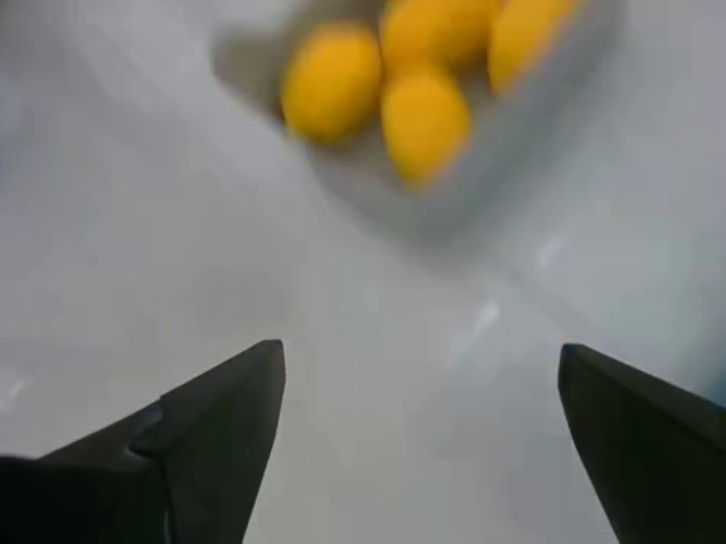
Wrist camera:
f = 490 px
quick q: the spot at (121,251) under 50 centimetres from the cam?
Yes
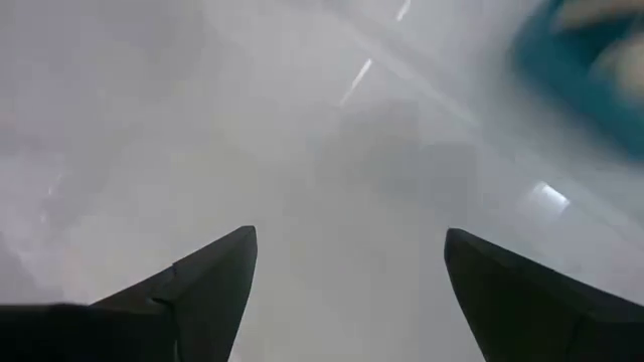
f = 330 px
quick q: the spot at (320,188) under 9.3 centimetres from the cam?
No
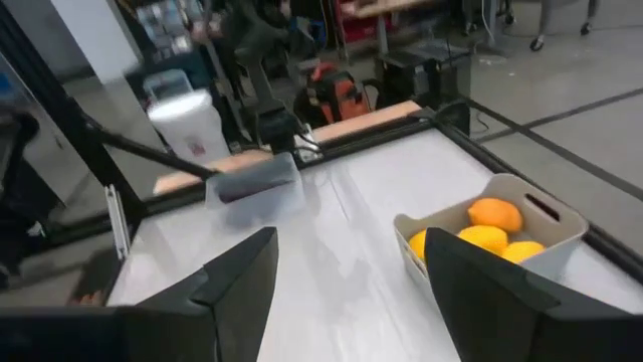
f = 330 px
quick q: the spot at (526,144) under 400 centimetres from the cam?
Yes
